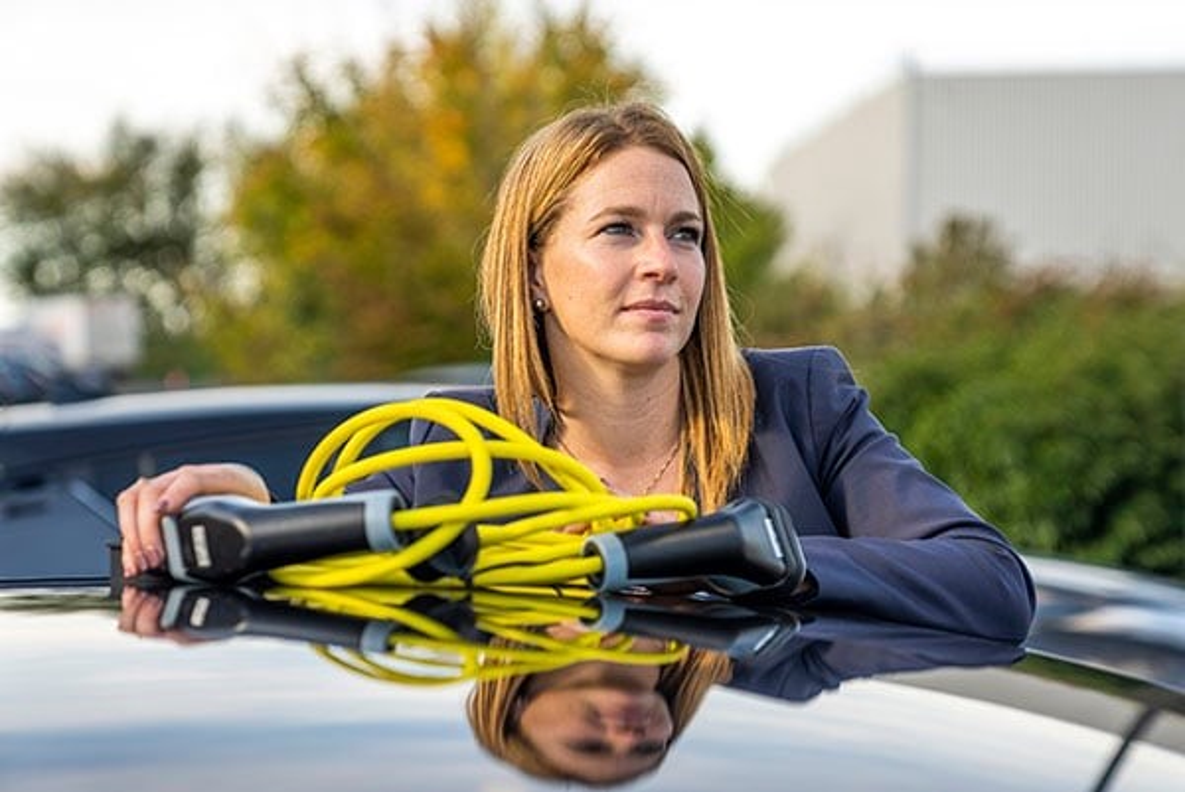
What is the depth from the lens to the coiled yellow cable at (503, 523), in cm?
206.1
